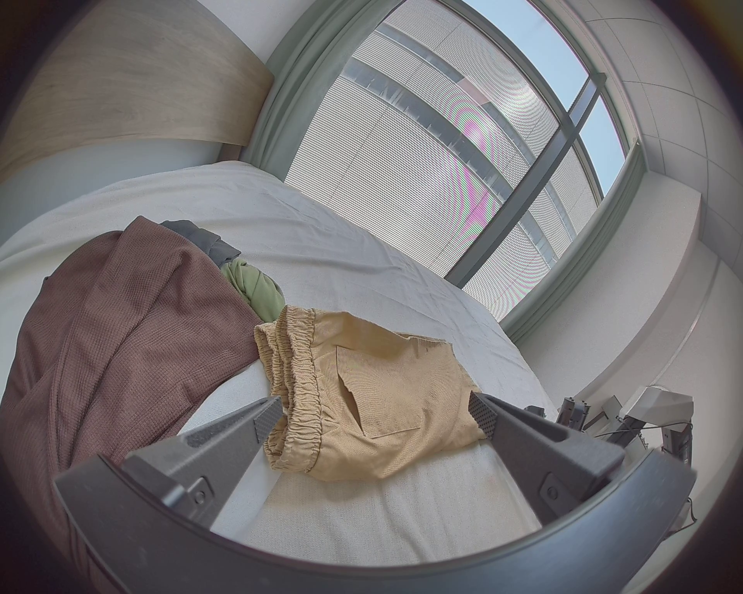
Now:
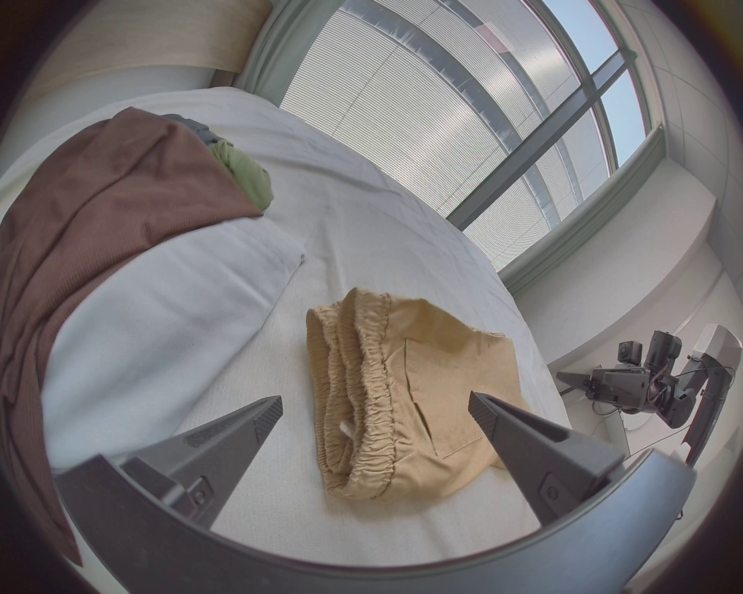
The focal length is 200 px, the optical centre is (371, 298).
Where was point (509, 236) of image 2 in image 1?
[509, 283]
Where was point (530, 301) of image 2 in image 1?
[537, 341]
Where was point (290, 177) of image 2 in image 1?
[300, 276]
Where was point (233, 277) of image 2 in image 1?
hidden
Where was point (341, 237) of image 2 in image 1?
hidden
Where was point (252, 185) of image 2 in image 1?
[268, 312]
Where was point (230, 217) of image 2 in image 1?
[254, 358]
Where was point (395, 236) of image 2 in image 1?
[400, 321]
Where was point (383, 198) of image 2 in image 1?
[386, 277]
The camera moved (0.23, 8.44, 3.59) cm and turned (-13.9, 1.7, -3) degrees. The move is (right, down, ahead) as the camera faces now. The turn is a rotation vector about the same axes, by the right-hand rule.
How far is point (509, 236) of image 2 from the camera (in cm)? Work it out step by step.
In image 1: (509, 283)
Lens distortion: too large to triangulate
Estimated depth ≈ 144.4 cm
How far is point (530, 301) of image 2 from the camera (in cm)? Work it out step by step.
In image 1: (537, 341)
Lens distortion: too large to triangulate
Estimated depth ≈ 167.3 cm
